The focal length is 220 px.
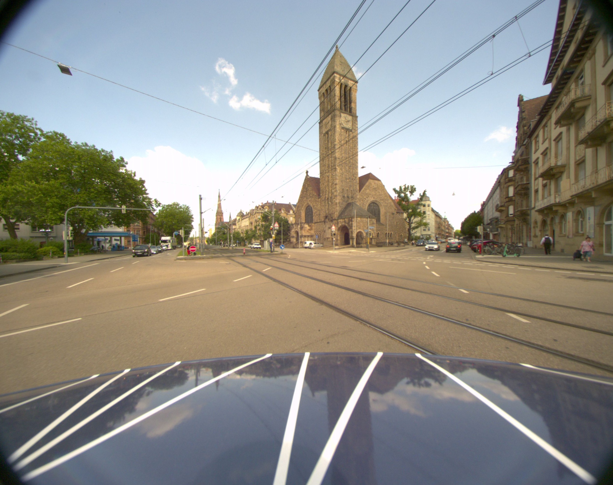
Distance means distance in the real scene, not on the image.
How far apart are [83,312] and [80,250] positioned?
43685 millimetres

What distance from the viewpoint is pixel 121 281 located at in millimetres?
10353

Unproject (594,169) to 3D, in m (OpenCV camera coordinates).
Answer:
(20.01, -5.25, 15.02)

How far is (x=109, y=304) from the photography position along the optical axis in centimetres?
621

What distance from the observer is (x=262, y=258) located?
21.5 meters

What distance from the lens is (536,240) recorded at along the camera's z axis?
27.4 m

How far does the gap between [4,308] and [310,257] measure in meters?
17.9

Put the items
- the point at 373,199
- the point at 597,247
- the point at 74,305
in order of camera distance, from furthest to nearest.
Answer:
the point at 373,199, the point at 597,247, the point at 74,305

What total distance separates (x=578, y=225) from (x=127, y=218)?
63016 millimetres

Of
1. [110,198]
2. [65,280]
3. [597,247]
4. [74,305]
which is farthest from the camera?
[110,198]

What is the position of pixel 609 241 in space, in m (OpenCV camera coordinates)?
(20.11, -0.20, 14.36)

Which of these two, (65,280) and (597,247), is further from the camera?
(597,247)

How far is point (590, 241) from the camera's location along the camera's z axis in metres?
15.5

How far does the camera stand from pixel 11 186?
33.6 meters

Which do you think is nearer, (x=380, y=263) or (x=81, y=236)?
(x=380, y=263)

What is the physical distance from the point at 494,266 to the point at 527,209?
25.7 m

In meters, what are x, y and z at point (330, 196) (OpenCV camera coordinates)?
(5.59, -11.85, 52.81)

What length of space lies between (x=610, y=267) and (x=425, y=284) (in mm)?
13500

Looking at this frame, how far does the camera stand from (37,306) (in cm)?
627

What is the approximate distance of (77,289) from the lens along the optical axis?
8664 millimetres

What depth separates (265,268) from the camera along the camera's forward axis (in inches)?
528

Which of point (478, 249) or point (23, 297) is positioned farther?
point (478, 249)

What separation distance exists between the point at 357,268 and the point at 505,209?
5030cm
